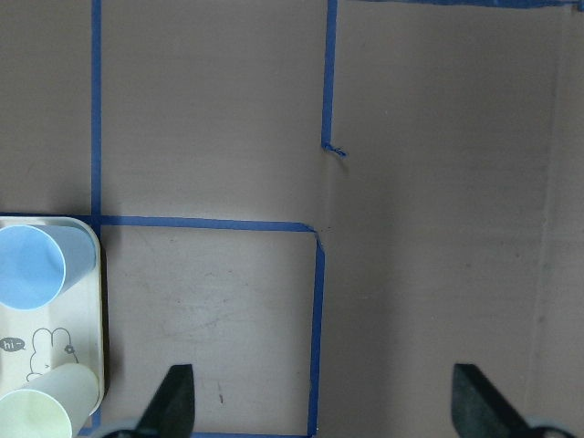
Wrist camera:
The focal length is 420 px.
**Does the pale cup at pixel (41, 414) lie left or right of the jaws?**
Left

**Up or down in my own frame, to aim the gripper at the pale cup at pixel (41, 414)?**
Down

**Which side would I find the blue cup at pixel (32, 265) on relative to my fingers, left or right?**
Left

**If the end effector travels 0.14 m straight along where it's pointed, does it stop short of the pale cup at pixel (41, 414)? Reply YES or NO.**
YES

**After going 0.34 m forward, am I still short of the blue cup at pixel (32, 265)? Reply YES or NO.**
NO

